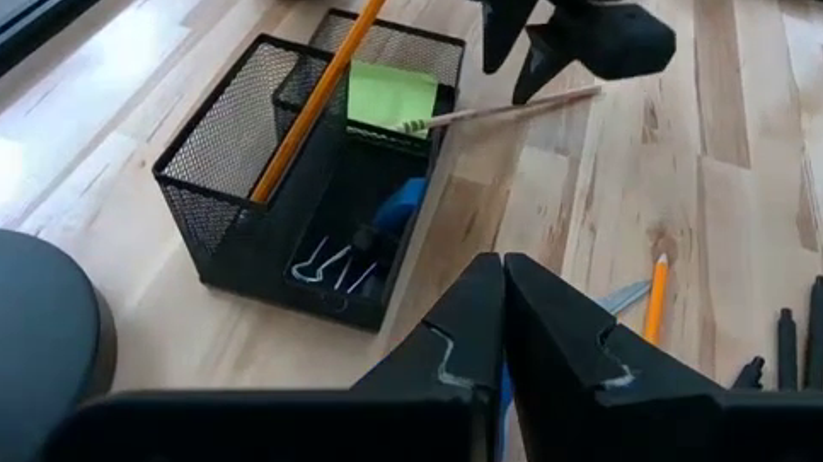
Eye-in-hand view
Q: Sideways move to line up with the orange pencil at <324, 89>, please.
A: 8.1 centimetres to the left
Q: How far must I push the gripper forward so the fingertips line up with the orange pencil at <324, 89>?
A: About 18.4 centimetres
